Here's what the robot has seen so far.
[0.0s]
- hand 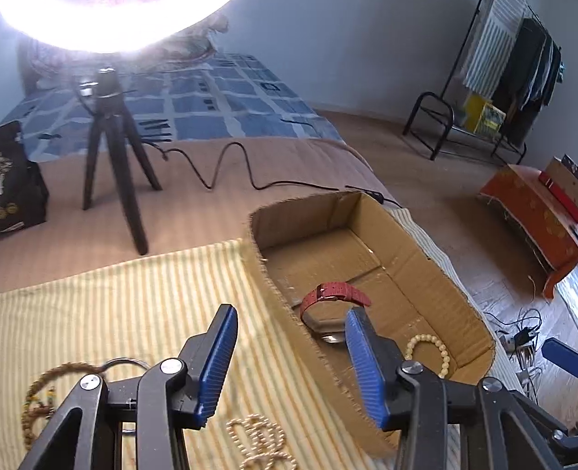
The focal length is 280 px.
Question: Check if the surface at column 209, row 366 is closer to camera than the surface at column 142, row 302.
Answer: Yes

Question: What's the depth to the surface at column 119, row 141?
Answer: ~23.6 centimeters

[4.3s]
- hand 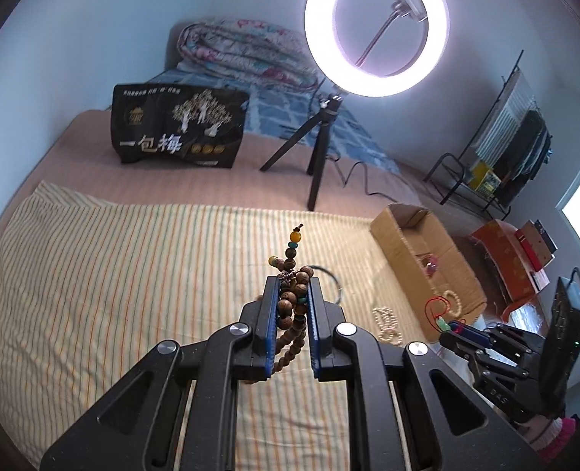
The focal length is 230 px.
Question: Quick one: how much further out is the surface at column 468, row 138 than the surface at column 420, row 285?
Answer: ~139.1 centimeters

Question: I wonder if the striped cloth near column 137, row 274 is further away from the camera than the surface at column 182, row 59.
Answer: No

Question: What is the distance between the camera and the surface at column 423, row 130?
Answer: ~168.8 centimeters

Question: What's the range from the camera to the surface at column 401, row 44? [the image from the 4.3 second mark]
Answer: ~110.2 centimeters

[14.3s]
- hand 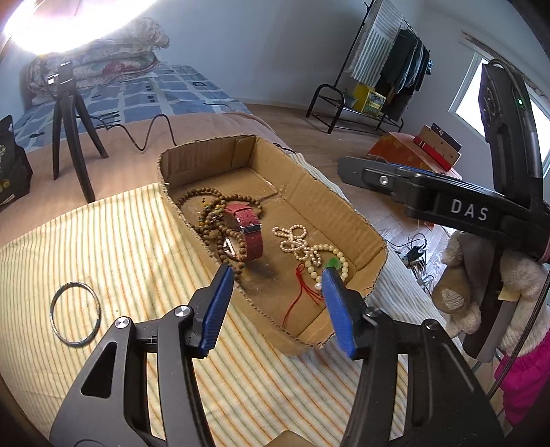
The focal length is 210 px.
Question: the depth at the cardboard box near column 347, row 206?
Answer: ~25.9 centimeters

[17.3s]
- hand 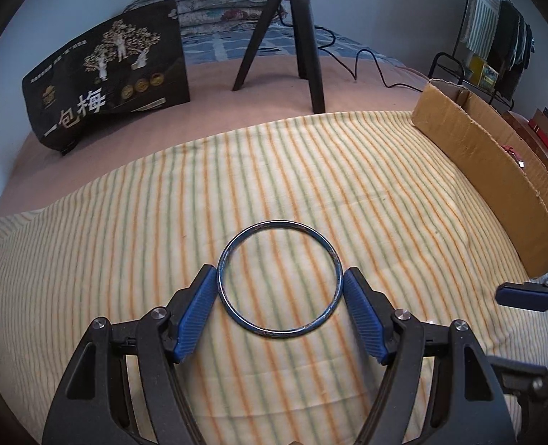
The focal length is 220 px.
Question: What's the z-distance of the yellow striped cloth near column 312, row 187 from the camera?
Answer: ~15.3 centimeters

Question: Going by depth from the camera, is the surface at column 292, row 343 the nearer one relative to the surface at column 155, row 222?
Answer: Yes

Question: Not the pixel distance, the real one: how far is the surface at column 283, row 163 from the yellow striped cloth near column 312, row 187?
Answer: ~3.1 centimeters

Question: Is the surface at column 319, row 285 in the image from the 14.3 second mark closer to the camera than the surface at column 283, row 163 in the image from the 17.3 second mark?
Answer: No

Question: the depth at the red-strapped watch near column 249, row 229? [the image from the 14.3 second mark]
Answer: ~19.0 centimeters

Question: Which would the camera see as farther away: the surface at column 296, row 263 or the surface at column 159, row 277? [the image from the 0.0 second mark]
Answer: The surface at column 296, row 263

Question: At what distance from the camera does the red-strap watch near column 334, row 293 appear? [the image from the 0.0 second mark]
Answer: ~24.5 centimeters

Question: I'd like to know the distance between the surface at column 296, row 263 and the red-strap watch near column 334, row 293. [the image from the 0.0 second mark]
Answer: ~7.9 centimeters

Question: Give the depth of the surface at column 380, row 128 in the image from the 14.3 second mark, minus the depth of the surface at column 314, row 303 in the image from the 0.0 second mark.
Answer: 240.3 centimeters

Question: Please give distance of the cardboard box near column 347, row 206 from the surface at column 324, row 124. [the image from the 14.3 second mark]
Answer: ~180.5 centimeters

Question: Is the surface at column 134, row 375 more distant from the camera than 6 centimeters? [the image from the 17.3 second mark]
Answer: Yes

